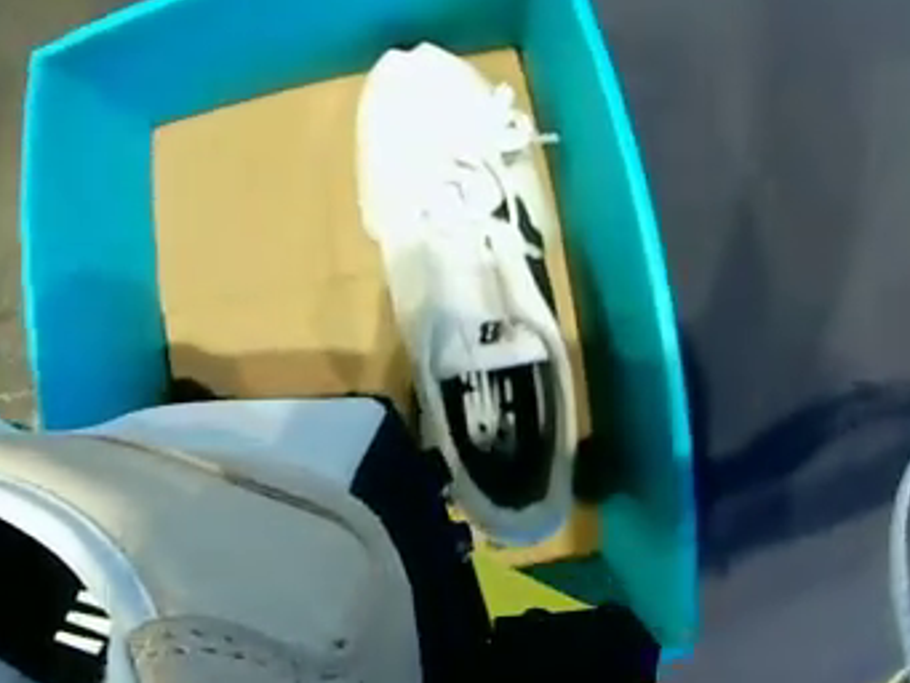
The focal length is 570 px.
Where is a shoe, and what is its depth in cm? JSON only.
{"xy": [449, 188], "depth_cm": 27.5}
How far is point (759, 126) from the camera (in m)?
0.35
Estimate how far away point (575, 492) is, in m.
0.35
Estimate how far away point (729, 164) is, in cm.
34.9
